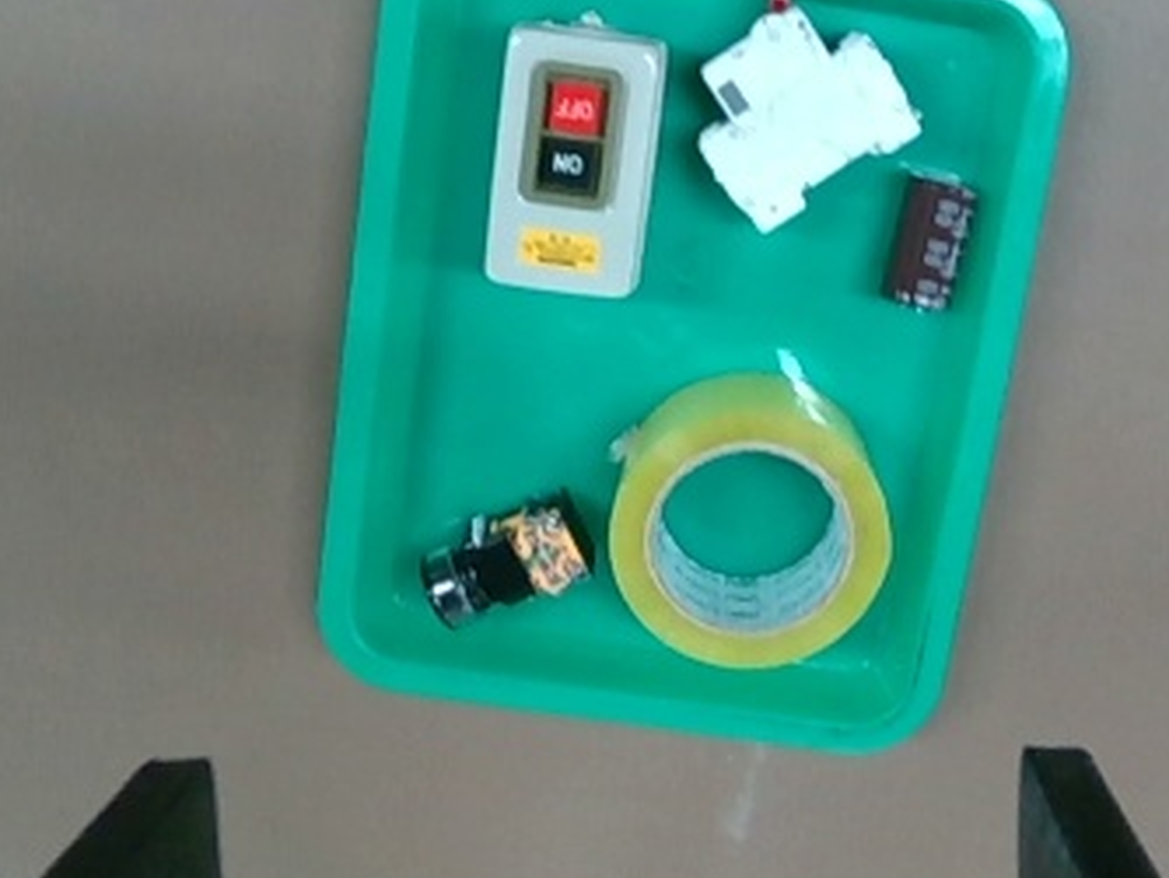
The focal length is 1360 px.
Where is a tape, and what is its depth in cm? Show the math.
Location: (743, 620)
Opposite edges: (750, 376), (750, 666)
Size in the image = 666 - 376 = 290 px
Physical size ≈ 11.7 cm
Depth = focal length * physical size / size in the image = 1360 * 11.7 / 290 = 54.9 cm
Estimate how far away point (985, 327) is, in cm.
54.2
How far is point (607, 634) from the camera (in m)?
0.59
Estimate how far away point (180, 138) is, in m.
0.55
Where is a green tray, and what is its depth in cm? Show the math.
Location: (484, 393)
Opposite edges: (356, 276), (1011, 370)
Size in the image = sqrt((1011 - 356)^2 + (370 - 276)^2) = 662 px
Physical size ≈ 26.4 cm
Depth = focal length * physical size / size in the image = 1360 * 26.4 / 662 = 54.2 cm
